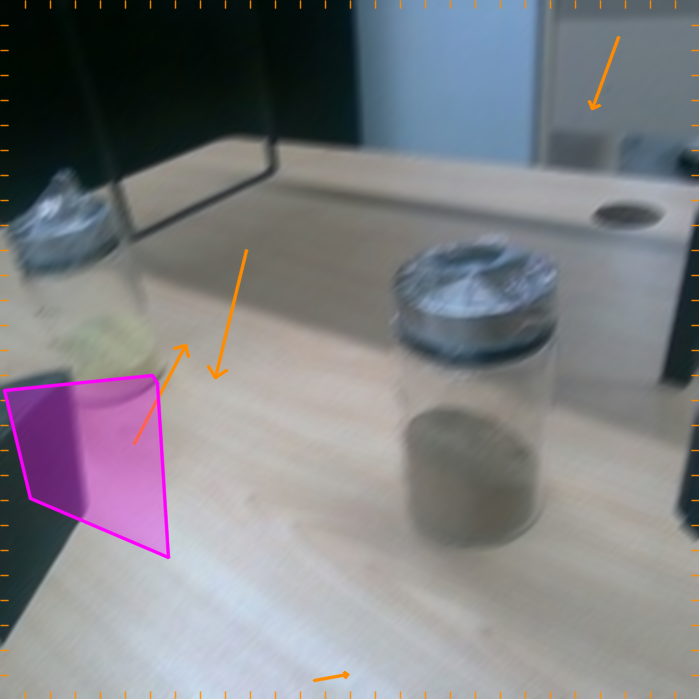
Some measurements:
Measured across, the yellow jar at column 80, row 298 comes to 0.058m.
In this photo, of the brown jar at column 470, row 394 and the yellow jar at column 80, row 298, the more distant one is the yellow jar.
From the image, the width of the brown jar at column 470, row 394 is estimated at 0.056m.
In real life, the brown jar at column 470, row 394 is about 0.125m long.
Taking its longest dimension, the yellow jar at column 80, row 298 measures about 0.131m.
